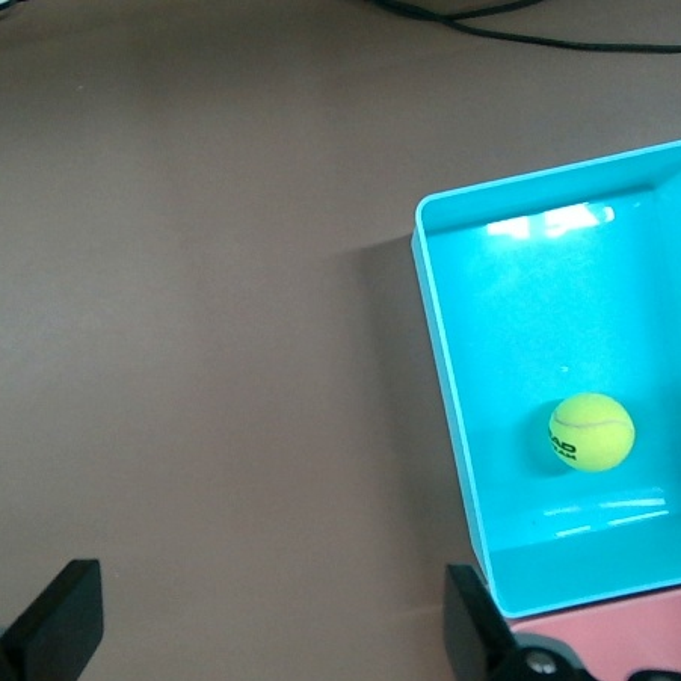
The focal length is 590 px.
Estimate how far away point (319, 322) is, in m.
0.53
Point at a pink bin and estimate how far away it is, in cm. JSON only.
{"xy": [675, 651], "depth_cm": 52.7}
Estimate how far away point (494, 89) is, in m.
0.51
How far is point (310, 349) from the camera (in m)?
0.53
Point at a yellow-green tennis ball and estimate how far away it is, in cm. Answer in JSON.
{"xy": [592, 432], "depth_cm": 46.1}
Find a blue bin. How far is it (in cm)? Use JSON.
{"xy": [456, 425], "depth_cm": 43.8}
